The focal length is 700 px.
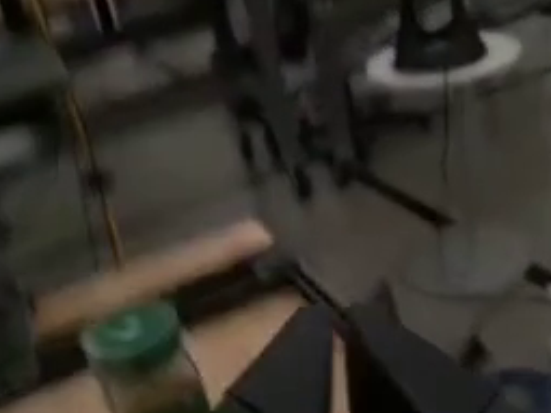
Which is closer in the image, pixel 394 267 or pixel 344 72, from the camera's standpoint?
pixel 394 267

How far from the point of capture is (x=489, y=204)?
2375 mm

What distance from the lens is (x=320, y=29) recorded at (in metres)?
2.523

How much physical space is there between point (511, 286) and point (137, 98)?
186.4cm

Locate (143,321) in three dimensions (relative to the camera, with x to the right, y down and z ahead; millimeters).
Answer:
(-61, 53, 327)

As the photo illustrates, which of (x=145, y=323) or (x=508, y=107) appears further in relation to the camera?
(x=508, y=107)

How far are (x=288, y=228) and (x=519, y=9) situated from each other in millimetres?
1396

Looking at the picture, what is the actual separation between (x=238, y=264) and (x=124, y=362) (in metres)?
0.529

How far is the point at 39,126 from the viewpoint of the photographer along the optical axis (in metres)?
1.046

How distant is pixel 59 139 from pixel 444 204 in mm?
1613

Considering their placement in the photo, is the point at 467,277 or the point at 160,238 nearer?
the point at 467,277

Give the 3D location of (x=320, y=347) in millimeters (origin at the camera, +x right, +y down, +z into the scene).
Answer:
(6, 18, 90)

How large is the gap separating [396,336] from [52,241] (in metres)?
2.780

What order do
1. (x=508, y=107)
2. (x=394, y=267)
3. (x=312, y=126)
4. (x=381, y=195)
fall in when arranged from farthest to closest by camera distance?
1. (x=508, y=107)
2. (x=312, y=126)
3. (x=381, y=195)
4. (x=394, y=267)

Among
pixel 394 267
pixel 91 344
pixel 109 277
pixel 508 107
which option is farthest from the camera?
pixel 508 107

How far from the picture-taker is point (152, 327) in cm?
32.2

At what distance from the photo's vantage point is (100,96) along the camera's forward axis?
10.528 ft

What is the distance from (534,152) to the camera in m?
2.633

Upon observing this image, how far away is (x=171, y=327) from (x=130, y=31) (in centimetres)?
292.5

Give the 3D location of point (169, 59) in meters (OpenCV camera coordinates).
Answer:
(-0.510, -0.704, 3.387)

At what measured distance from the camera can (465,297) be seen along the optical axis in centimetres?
195.0

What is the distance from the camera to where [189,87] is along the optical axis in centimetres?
311.6

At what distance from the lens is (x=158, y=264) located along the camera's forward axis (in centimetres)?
88.9
